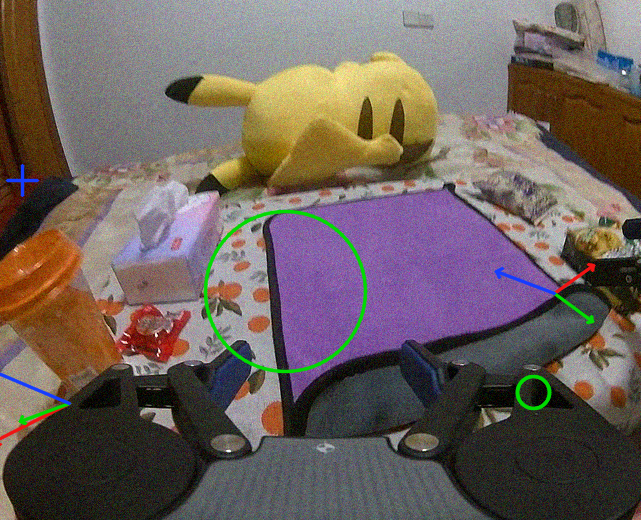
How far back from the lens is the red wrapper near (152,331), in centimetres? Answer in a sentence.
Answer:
The camera sees the red wrapper near (152,331) at a depth of 26.7 cm.
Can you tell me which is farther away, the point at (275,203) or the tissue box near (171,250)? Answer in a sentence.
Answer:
Looking at the point at (275,203) and the tissue box near (171,250), the one further back is the point at (275,203).
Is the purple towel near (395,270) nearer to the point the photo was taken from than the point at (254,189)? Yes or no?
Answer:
Yes
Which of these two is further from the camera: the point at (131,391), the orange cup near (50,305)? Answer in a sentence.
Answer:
From the camera's viewpoint, the farther of the point at (131,391) and the orange cup near (50,305) is the orange cup near (50,305).
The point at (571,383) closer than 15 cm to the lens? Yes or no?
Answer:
No
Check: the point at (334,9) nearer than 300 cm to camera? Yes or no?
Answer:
Yes
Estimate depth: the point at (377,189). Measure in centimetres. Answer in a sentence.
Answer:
By my estimate, the point at (377,189) is 51.8 cm from the camera.
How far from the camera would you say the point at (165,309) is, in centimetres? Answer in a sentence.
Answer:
The depth at the point at (165,309) is 31.0 cm.
